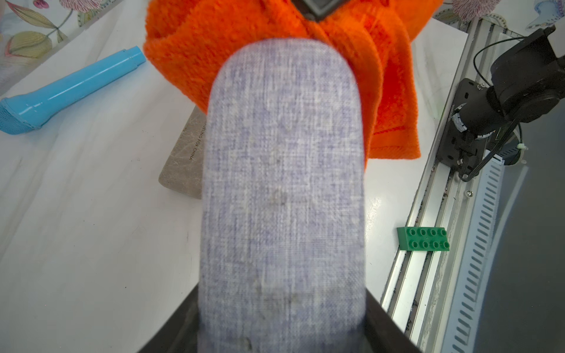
Any idea how far the surface at (341, 109) is from the case @ (281, 183)?

3.2 cm

Of the surface at (478, 246) and the orange cloth @ (206, 50), is the latter farther from the camera?

Nope

At what distance from the camera does the surface at (264, 249) appear?

6.6 cm

Depth reading at the case @ (281, 183)?

6.6 cm

With the surface at (328, 37) as zero, what's the depth of the surface at (459, 306)?

21.7 cm

In this picture, how far from the camera is the surface at (341, 109)?

6.9 cm

